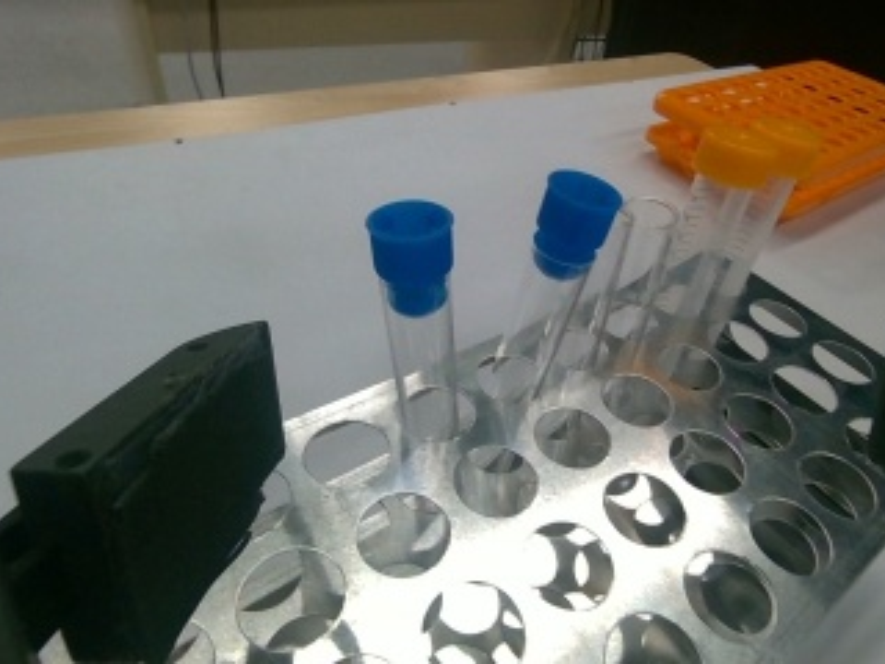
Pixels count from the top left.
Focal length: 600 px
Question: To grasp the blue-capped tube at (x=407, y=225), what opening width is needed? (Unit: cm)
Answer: 1.4 centimetres

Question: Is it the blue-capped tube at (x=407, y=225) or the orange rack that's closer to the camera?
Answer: the blue-capped tube

